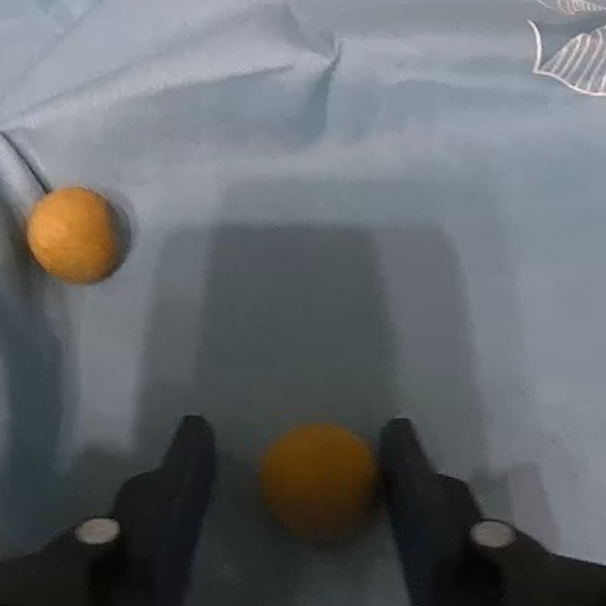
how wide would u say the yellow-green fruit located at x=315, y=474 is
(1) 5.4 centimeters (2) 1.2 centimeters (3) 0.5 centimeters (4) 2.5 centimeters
(4) 2.5 centimeters
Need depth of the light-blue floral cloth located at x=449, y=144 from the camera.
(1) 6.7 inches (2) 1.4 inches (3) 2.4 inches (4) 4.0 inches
(1) 6.7 inches
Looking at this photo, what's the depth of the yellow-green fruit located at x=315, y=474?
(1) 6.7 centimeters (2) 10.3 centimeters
(2) 10.3 centimeters
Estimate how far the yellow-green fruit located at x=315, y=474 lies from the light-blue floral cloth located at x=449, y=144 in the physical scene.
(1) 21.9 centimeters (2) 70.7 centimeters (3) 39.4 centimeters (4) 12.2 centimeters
(4) 12.2 centimeters
